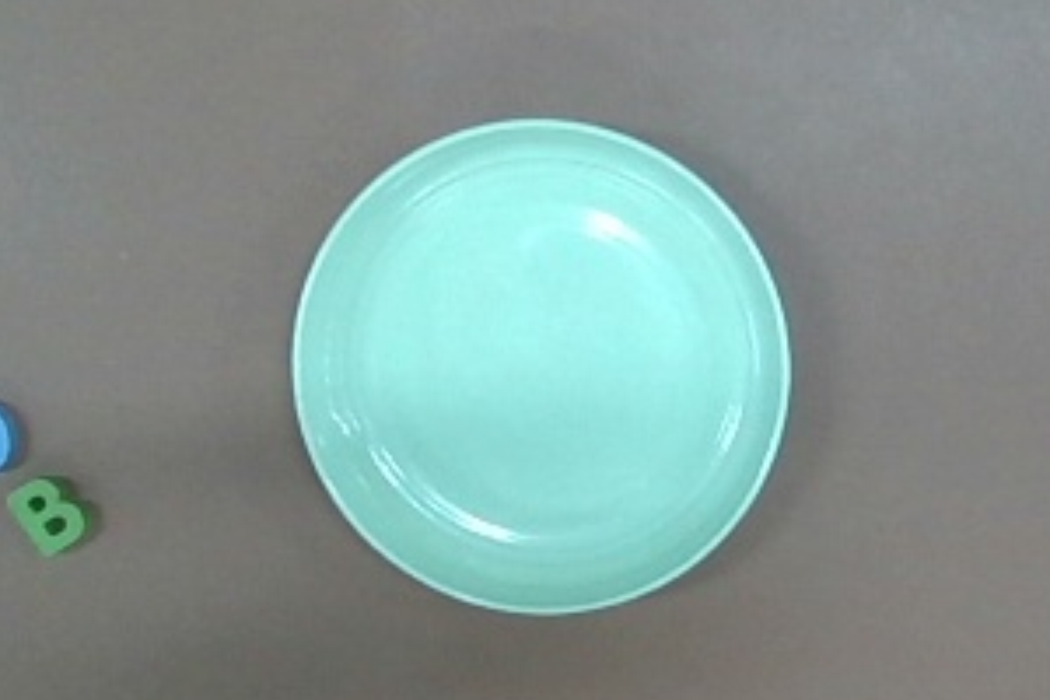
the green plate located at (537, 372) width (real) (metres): 0.20
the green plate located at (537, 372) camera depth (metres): 0.56
